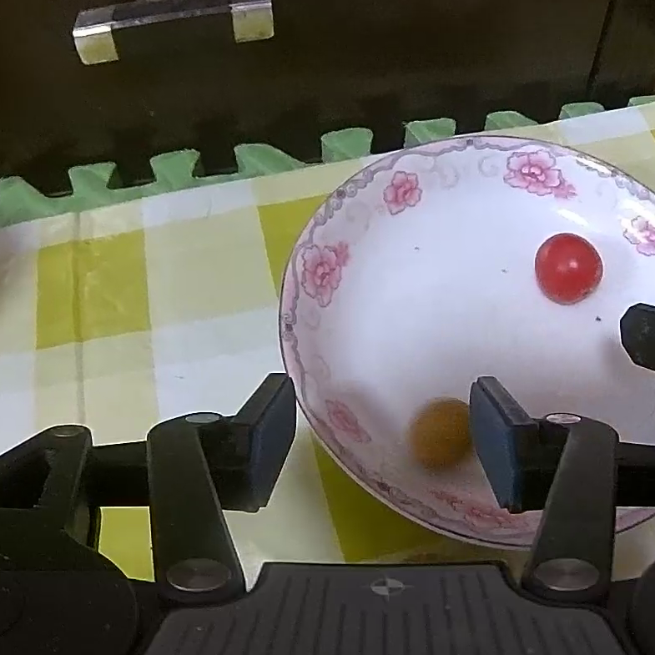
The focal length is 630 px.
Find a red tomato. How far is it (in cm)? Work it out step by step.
Position in the image: (566, 260)
Opposite edges: (551, 236), (582, 298)
Size in pixels = √((582 − 551)² + (298 − 236)²) = 69 px
Physical size ≈ 3.0 cm
Distance from the camera = focal length × physical size ÷ size in pixels = 630 × 3.0 ÷ 69 = 27.4 cm
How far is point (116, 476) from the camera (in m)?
0.093
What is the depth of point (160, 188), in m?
0.305
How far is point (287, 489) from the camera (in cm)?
21.7
